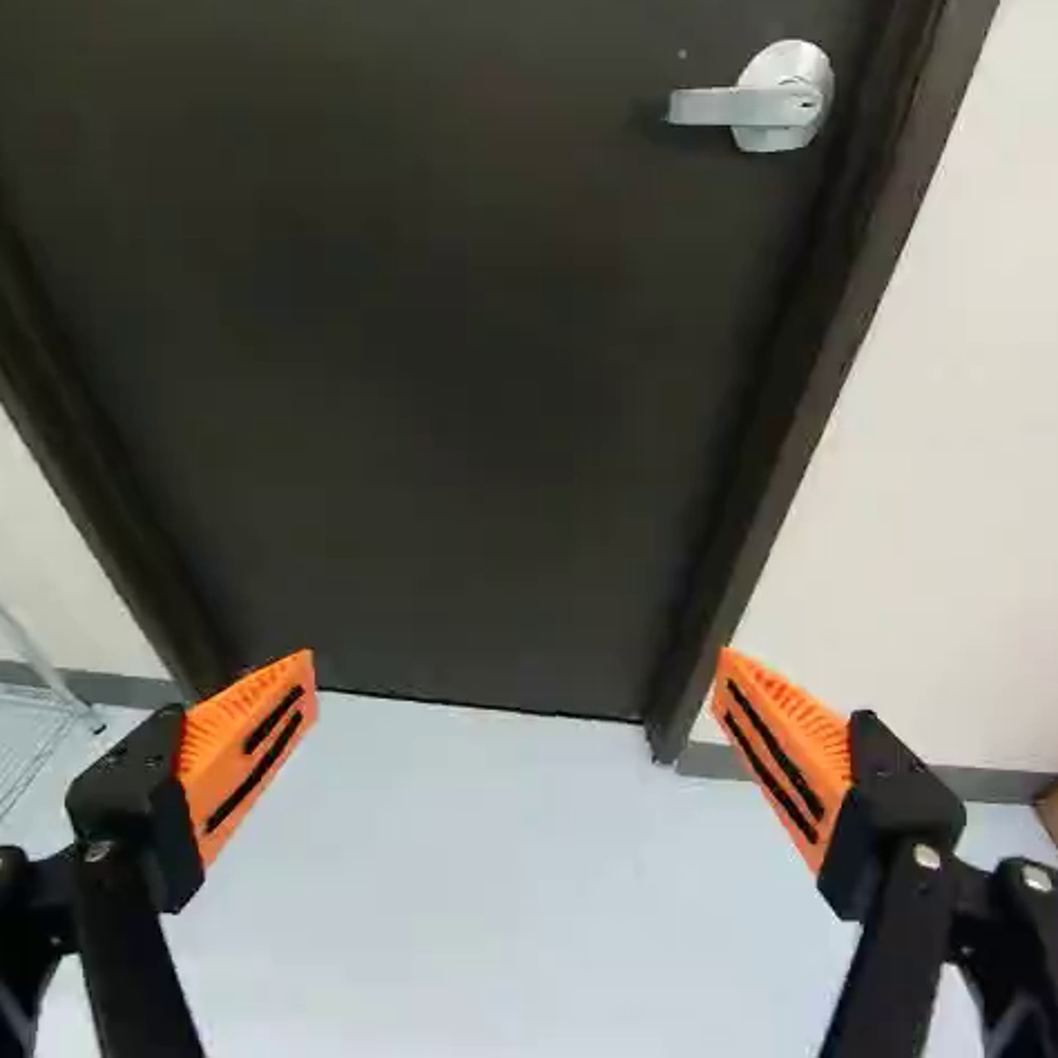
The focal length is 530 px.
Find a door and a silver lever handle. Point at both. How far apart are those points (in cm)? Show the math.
Door: at (396, 367), depth ≈ 67.2 cm
Silver lever handle: at (755, 101), depth ≈ 45.7 cm
Gap across the image ≈ 39.2 cm
Depth gap = 67.2 − 45.7 = 21.5 cm
Straight-line distance = √(gap across the image² + depth gap²) = √(39.2² + 21.5²) = 44.7 cm
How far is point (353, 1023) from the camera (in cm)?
73.7
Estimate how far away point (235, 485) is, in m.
0.82
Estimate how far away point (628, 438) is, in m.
0.70
